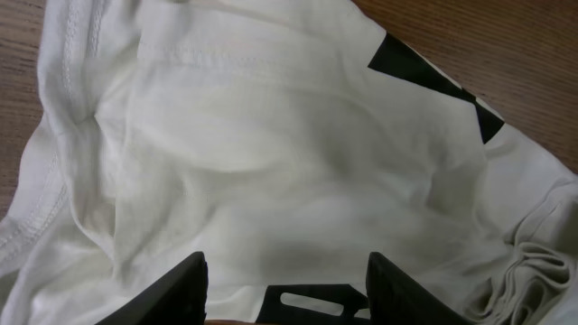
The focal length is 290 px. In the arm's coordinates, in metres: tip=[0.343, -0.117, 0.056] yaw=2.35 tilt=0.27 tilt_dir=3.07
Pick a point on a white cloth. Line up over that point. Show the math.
White cloth: at (228, 144)
Going straight down, the gripper lands at: (261, 189)
Error right in the picture ≈ -0.017 m
Error up in the picture ≈ 0.025 m
Picture right, in the arm's axes = (cos(yaw), sin(yaw)) = (cos(2.35), sin(2.35)) = (-0.703, 0.711)
Picture up, in the arm's axes = (-sin(yaw), cos(yaw)) = (-0.711, -0.703)
Move = error right × picture right + error up × picture up = -0.017 × (-0.703, 0.711) + 0.025 × (-0.711, -0.703) = (-0.006, -0.030) m
Target = tip + move = (0.343, -0.117) + (-0.006, -0.030) = (0.337, -0.147) m
Length of the move = √((-0.006)² + (-0.030)²) = 0.031 m
Lined up before moving (within 0.02 m)? 0.031 ≥ 0.02, so no
